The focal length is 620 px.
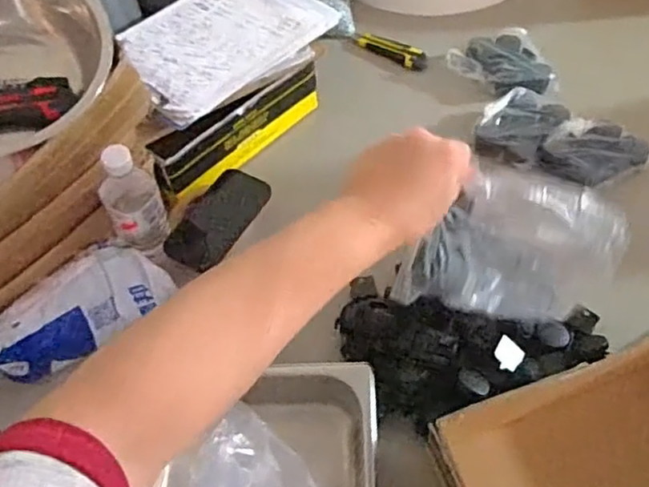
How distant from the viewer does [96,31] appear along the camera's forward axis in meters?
0.639

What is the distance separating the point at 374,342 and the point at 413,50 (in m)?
0.592

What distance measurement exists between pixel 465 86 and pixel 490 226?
0.599 m

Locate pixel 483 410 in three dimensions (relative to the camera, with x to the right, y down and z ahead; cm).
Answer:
(16.3, 17.2, 63.7)

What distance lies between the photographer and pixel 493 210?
0.494 metres

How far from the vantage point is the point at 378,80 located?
1080 mm

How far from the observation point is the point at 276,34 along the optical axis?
940 mm

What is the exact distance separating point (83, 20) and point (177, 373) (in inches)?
17.75

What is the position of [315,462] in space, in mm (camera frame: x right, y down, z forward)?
(-10, 237, 670)

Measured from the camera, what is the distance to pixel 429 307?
2.320 feet

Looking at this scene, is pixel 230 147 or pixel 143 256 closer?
pixel 143 256

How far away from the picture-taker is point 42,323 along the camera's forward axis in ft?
2.375

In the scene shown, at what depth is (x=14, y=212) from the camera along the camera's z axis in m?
0.664

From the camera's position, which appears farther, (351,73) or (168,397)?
(351,73)

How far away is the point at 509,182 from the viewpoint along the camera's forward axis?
48.8 centimetres

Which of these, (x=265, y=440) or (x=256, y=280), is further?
(x=265, y=440)

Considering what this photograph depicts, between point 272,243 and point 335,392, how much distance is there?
1.224 ft

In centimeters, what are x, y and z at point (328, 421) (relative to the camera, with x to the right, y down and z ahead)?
(0.5, 20.2, 70.2)

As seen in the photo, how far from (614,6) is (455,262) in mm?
901

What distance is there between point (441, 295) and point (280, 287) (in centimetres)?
18.2

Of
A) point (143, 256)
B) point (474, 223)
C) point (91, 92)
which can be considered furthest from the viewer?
point (143, 256)

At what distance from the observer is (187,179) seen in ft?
2.899

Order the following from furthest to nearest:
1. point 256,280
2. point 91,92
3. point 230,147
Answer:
point 230,147, point 91,92, point 256,280
